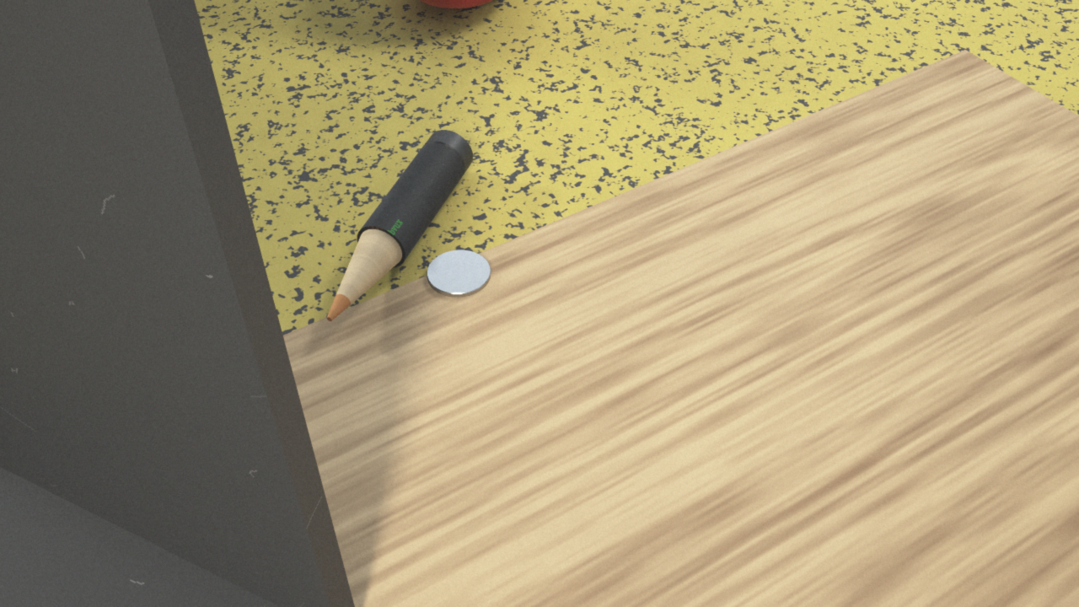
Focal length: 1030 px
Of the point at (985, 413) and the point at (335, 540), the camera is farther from the point at (985, 413).
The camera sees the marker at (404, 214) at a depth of 34.9cm.
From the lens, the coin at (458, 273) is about 35.0cm away.
